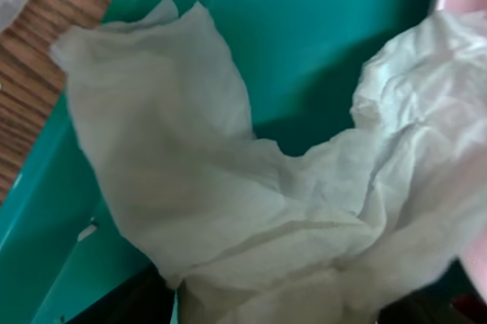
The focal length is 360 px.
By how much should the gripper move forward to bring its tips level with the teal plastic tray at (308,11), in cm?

3.6 centimetres

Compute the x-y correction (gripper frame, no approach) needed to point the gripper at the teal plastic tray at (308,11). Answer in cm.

1.0 centimetres right; 6.4 centimetres up

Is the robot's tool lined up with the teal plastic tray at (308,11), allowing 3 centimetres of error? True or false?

False

